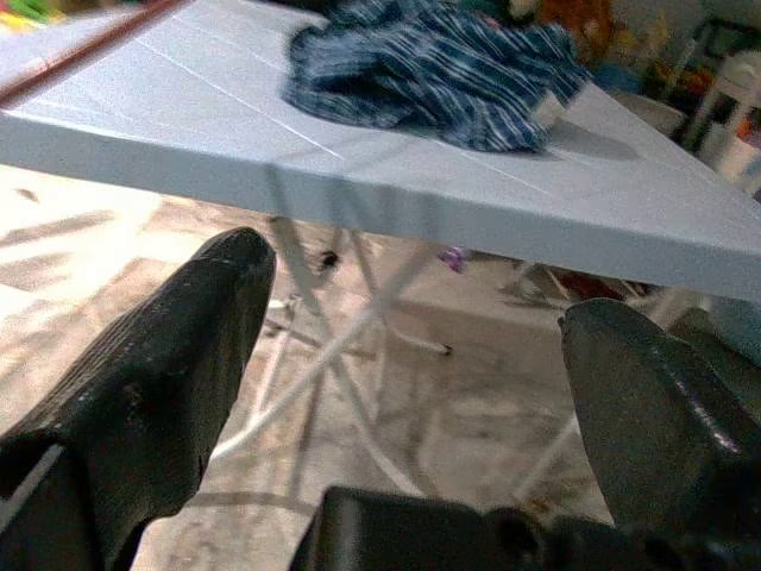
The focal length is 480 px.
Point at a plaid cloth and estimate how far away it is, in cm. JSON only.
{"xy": [408, 64], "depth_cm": 42.9}
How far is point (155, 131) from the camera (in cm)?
35.1
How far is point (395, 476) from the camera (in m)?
0.849
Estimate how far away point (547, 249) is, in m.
0.361
